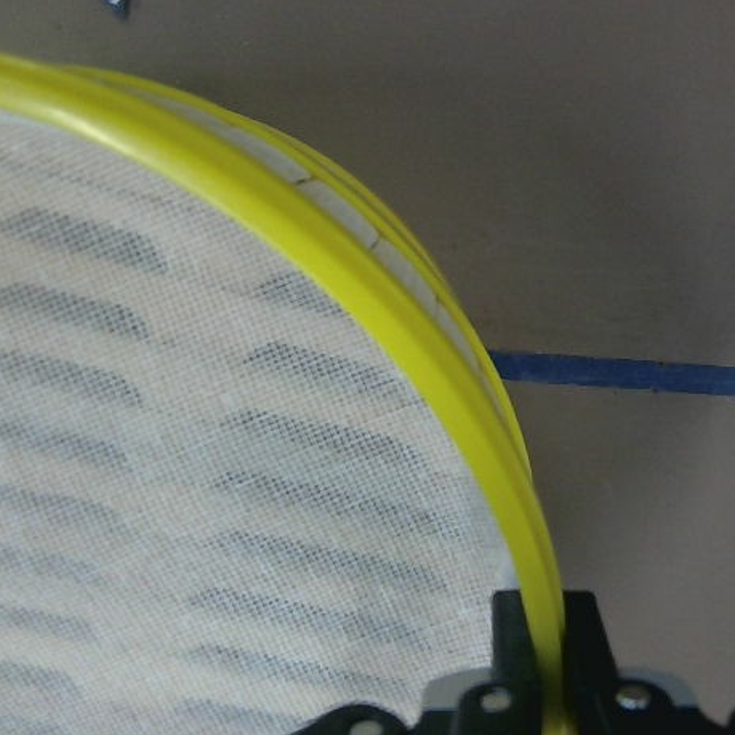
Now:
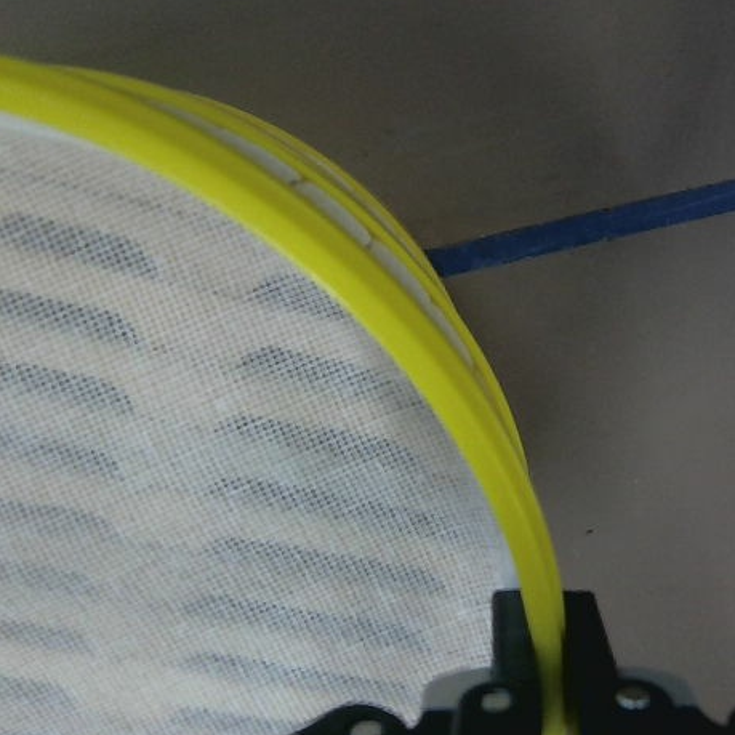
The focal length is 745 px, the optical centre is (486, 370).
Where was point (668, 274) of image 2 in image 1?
[700, 439]
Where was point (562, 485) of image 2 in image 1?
hidden
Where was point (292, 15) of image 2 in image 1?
[429, 105]
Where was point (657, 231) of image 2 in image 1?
[701, 396]
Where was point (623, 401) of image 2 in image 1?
[622, 542]
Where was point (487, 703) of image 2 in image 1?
on the gripper
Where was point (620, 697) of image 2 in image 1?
on the gripper
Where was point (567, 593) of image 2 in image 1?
on the gripper
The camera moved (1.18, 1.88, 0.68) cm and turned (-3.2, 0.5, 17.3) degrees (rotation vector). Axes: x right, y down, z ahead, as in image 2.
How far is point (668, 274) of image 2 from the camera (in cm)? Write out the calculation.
Match in image 1: (700, 439)
Lens distortion: small
Corrected for the turn = (700, 439) rotated by (3.2, -0.5, -17.3) degrees = (697, 332)
Parallax in y = 332 - 274 = 58 px
Pixels from centre = 332 - 370 = -38 px
Depth = (focal length · move down - pixels from centre · move ahead) / parallax = (745 · 1.88 - (-38) · 0.68) / 58 = (1400.6 - (-25.84)) / 58 = 1426.44 / 58 = 24.6 cm
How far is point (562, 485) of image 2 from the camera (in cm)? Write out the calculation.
Match in image 1: hidden, so can't triangulate
Depth by eye ≈ 26.6 cm
